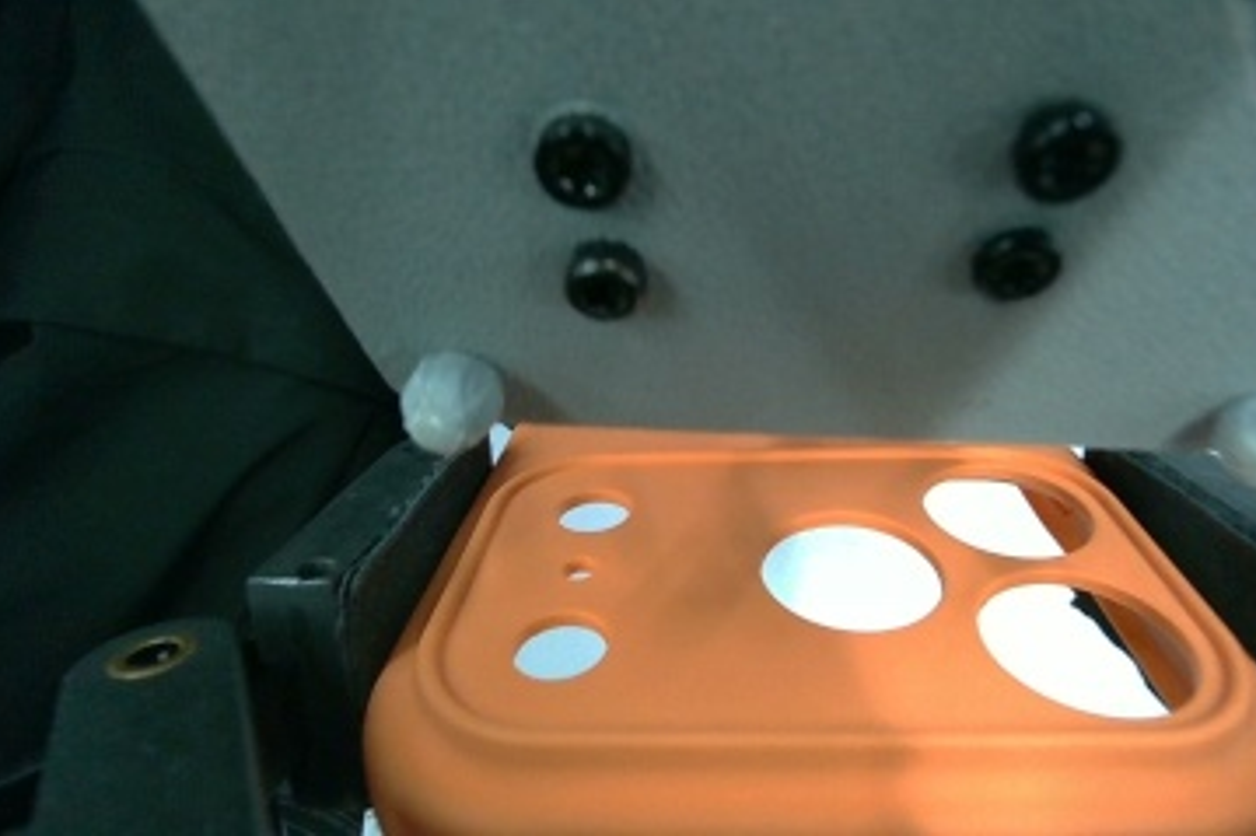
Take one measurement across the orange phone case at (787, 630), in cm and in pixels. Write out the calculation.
Physical span ≈ 7.3 cm
Edges: (408, 629), (1226, 632)
Apparent span = √((1226 − 408)² + (632 − 629)²) = 818 px
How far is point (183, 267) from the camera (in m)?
0.236
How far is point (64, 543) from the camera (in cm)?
22.3
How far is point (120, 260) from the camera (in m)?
0.226
